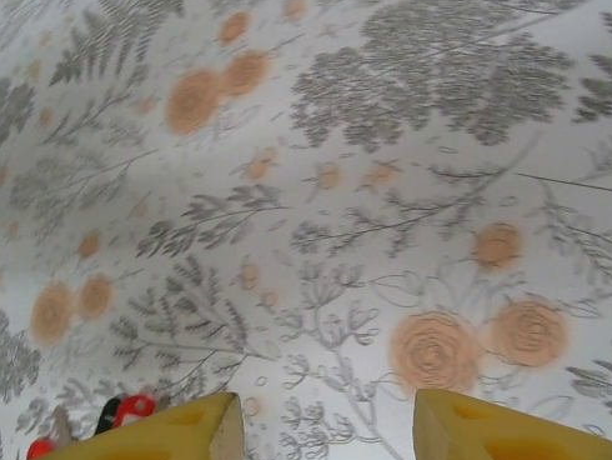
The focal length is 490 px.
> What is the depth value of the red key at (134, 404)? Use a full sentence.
The depth of the red key at (134, 404) is 26.9 cm.
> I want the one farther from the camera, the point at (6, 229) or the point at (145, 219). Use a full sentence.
Out of the point at (6, 229) and the point at (145, 219), the one further from the camera is the point at (6, 229).
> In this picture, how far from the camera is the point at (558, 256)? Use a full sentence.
The camera is separated from the point at (558, 256) by 19.9 cm.
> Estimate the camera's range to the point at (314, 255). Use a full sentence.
The z-distance from the camera to the point at (314, 255) is 25.3 cm.
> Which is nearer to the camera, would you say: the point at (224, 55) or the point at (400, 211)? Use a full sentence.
In this photo, of the point at (224, 55) and the point at (400, 211), the one closer to the camera is the point at (400, 211).
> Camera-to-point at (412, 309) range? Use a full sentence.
The photo places the point at (412, 309) at a depth of 22.3 cm.
